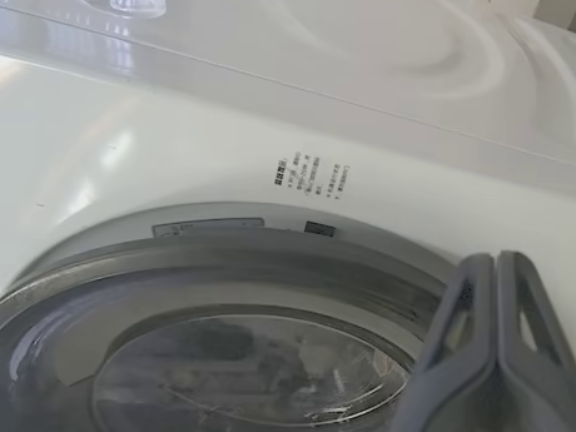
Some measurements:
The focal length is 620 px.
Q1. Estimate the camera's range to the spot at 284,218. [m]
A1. about 0.419 meters

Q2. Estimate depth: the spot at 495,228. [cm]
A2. about 40.4 centimeters

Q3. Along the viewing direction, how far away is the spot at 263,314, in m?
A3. about 0.447 meters

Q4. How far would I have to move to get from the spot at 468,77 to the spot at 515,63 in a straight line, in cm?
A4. about 7.8 centimeters

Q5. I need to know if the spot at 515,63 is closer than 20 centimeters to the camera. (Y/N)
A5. N

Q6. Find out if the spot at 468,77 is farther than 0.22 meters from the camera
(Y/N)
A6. Y

